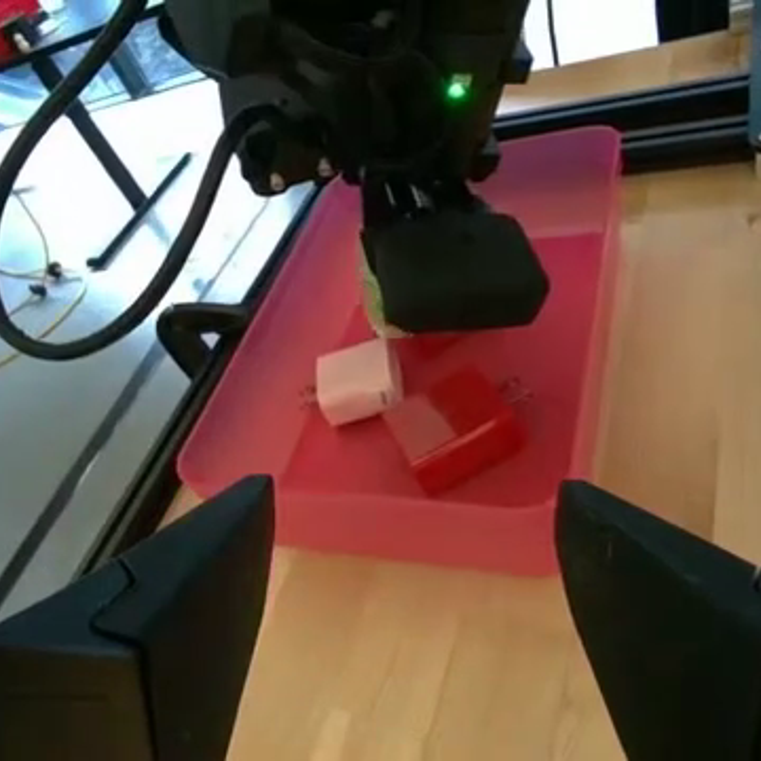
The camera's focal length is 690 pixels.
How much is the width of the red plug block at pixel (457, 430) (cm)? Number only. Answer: 5.4
